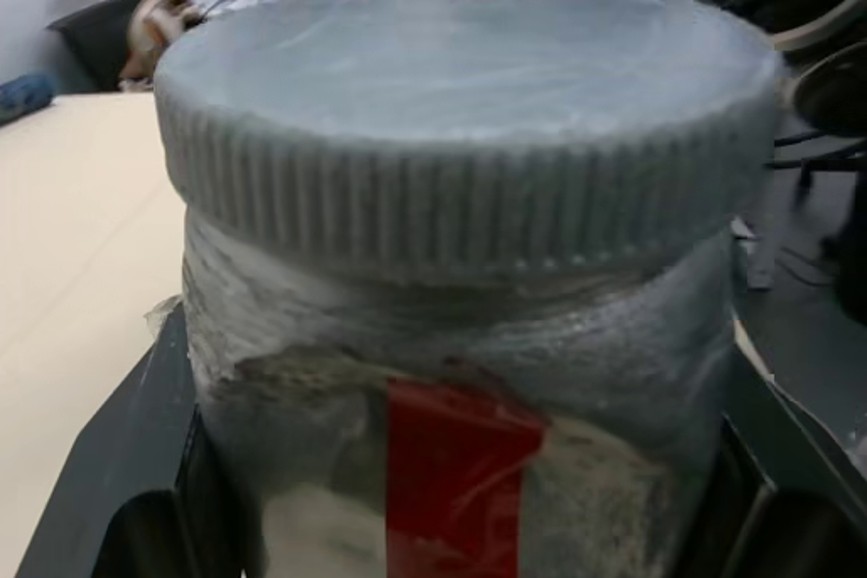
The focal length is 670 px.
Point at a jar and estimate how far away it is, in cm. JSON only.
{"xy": [464, 189], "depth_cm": 4.9}
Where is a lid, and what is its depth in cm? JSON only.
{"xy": [393, 164], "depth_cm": 4.9}
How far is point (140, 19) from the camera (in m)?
1.01
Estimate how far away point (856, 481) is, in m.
0.06
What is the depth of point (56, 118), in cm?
79.8
